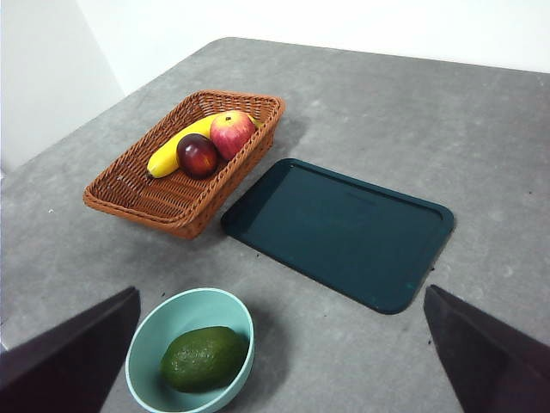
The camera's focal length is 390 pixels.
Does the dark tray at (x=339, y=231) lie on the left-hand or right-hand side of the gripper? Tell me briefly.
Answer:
Relative to my fingers, the dark tray at (x=339, y=231) is on my right.
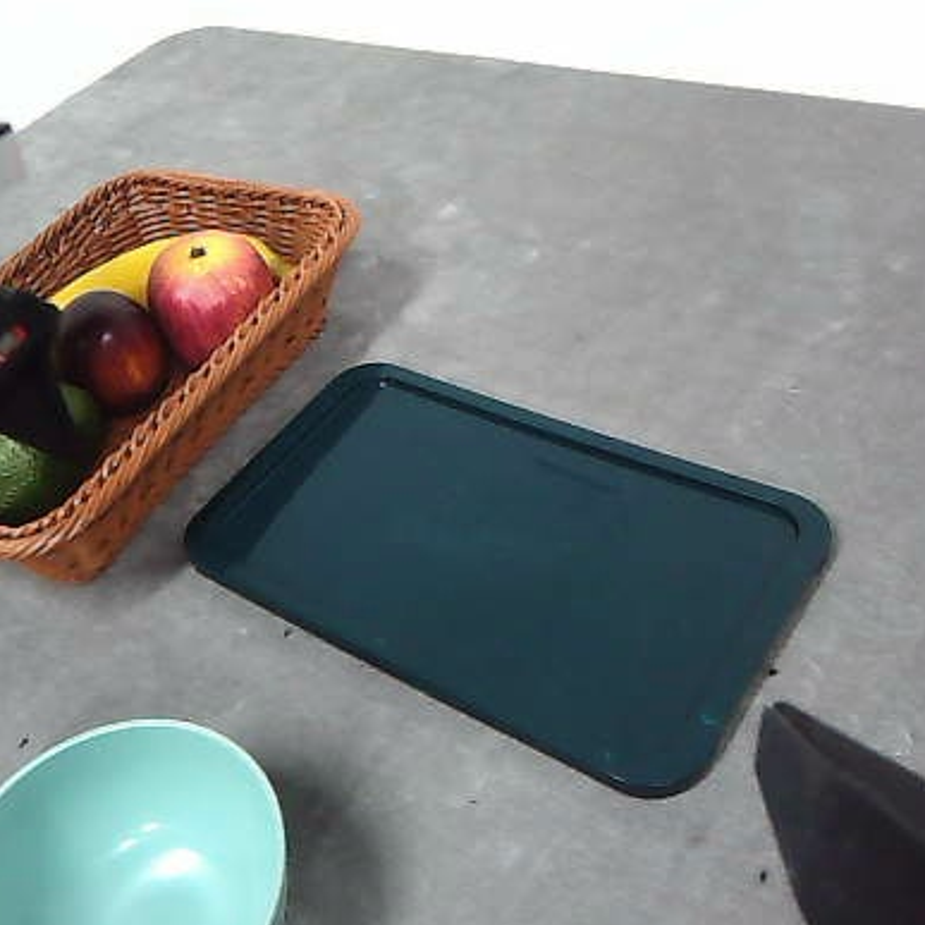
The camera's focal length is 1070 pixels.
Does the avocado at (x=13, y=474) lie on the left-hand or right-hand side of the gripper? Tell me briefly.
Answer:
Relative to my fingers, the avocado at (x=13, y=474) is on my left.
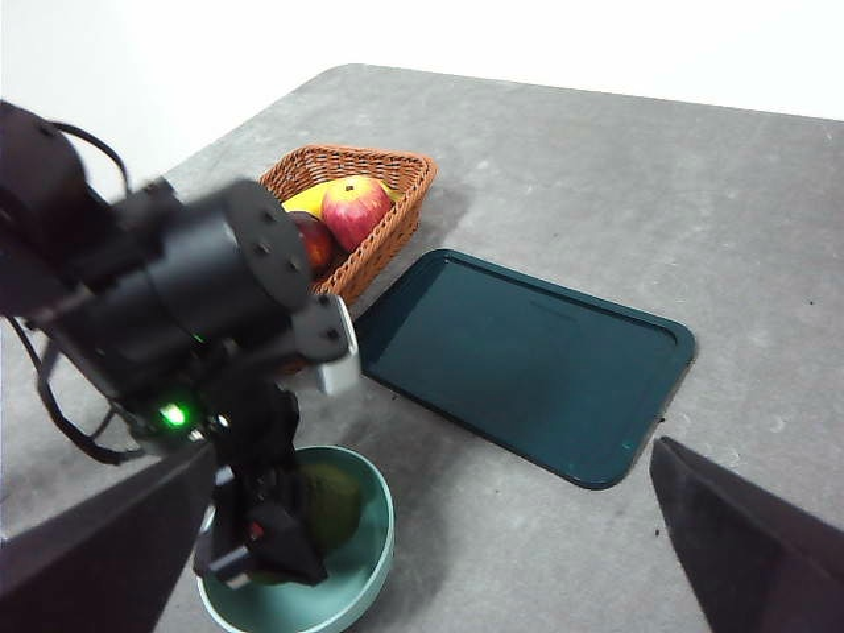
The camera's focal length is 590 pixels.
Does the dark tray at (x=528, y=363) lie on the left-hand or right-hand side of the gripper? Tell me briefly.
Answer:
Relative to my fingers, the dark tray at (x=528, y=363) is on my right.
